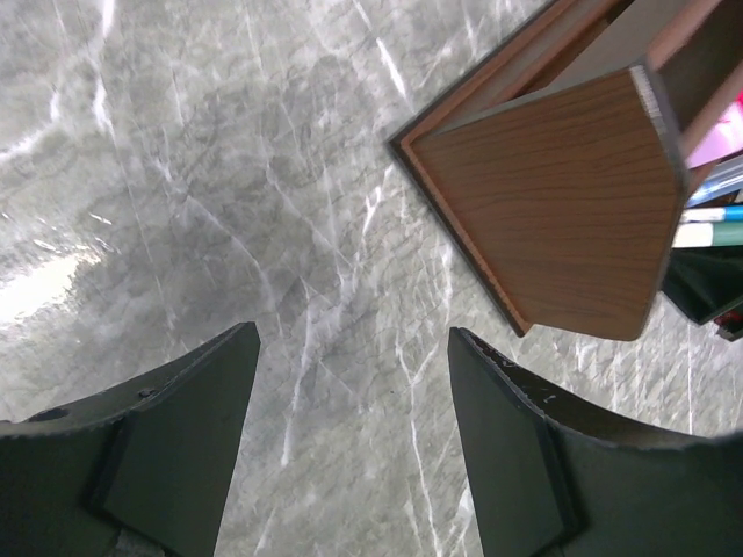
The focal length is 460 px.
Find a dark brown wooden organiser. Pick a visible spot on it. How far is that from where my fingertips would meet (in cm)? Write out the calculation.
Where the fingertips would meet: at (351, 335), depth ≈ 14.9 cm
Dark brown wooden organiser: at (548, 157), depth ≈ 17.6 cm
Ahead = object depth - fingertip depth = 17.6 - 14.9 = 2.7 cm
Right of the fingertips ≈ 7.6 cm
Down from the fingertips ≈ -6.6 cm
Distance = √(ahead² + right² + down²) = √(2.7² + 7.6² + (-6.6)²) = 10.4 cm
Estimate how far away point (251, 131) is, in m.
0.214
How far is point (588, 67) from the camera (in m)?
0.158
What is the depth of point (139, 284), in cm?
19.7
